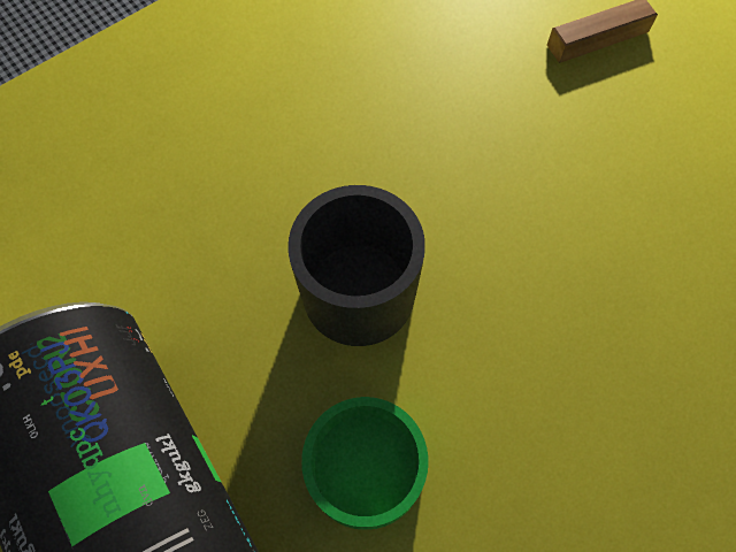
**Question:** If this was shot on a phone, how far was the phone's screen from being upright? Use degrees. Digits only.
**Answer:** 66

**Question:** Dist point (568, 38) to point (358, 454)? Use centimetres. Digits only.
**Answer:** 22.0

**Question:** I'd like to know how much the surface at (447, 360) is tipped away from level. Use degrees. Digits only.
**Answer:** 0

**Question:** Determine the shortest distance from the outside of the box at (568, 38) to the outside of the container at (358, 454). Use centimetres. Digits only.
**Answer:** 19.5

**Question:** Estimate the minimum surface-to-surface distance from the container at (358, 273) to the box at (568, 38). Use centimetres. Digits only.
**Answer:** 13.4

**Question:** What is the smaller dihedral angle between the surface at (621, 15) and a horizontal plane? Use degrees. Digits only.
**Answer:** 0

